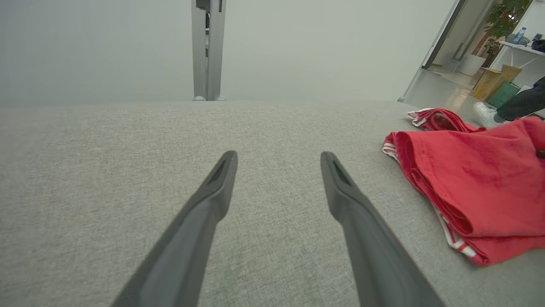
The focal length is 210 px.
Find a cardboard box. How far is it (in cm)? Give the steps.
Position in the image: (492, 79)
Endpoints: (485, 68), (500, 86)
Size in pixels = √((500 - 485)² + (86 - 68)²) = 23 px
Real size ≈ 27.7 cm
Distance = focal length × real size / size in pixels = 210 × 27.7 / 23 = 252.9 cm
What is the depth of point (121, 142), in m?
0.21
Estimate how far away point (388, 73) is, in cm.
91.7
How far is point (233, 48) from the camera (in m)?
0.57
